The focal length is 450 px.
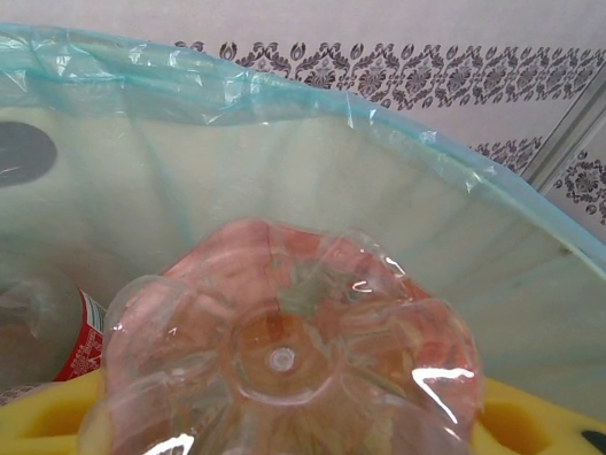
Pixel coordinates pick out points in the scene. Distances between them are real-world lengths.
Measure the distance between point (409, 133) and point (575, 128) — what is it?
0.625 metres

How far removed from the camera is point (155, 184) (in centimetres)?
17.3

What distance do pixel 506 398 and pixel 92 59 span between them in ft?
0.474

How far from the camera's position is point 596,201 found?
2.201 feet

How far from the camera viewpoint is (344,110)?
5.97 inches

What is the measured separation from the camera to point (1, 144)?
144mm

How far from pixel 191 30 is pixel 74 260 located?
18.2 centimetres

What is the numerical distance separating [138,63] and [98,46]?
0.013m

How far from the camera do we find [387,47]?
1.299 ft

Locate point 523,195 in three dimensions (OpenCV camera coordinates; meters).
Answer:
(0.066, -0.009, 0.138)

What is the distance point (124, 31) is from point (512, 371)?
275 millimetres

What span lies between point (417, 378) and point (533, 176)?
0.737 meters

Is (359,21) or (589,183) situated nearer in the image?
(359,21)

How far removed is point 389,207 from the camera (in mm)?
162

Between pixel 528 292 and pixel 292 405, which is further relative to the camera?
pixel 528 292

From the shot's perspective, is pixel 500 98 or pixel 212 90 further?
pixel 500 98

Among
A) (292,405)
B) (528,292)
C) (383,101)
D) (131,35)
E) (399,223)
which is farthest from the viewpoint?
(383,101)

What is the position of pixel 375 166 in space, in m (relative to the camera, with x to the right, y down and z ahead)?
(0.025, -0.021, 0.157)

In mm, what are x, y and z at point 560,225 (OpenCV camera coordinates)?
(74, -1, 133)

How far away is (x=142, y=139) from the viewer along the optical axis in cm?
16.0

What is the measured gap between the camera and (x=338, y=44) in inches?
14.37

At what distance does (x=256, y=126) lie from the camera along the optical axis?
0.520ft

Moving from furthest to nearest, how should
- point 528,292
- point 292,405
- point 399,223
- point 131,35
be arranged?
1. point 131,35
2. point 399,223
3. point 528,292
4. point 292,405
